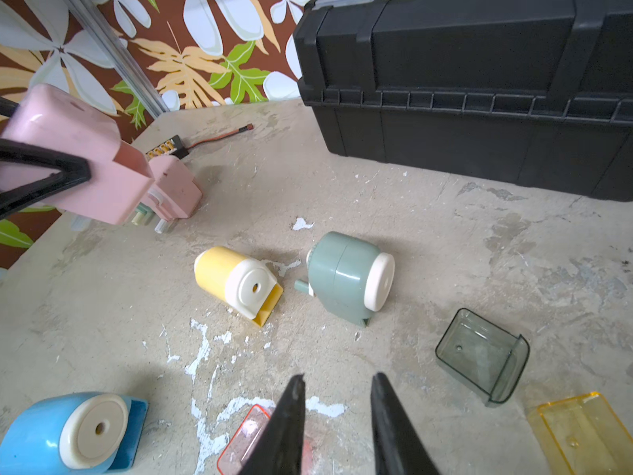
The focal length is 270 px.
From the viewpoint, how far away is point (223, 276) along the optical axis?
0.255m

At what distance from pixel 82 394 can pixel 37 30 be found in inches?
28.52

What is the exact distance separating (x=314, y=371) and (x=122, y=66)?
2.783 ft

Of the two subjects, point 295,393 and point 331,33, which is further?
point 331,33

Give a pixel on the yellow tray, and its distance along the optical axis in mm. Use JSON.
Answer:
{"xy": [585, 432], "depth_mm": 182}

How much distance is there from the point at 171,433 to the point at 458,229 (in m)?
0.366

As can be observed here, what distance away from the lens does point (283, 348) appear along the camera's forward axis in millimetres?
290

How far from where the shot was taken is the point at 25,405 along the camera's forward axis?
0.354 meters

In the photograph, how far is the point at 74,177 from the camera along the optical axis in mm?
196

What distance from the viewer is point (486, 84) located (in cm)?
24.6

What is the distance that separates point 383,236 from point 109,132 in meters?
0.275

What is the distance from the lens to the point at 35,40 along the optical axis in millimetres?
585

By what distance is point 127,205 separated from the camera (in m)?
0.231

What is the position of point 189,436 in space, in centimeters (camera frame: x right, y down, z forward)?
(-12.4, 18.2, 27.1)

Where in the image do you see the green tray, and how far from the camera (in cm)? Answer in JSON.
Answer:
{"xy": [482, 358], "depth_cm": 22.6}

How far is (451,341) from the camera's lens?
9.51 inches

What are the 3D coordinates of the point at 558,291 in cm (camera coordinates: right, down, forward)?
(23.0, 4.7, 23.6)

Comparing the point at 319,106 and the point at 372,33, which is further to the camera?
the point at 319,106

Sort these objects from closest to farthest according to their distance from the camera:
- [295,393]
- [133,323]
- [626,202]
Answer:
[295,393]
[626,202]
[133,323]
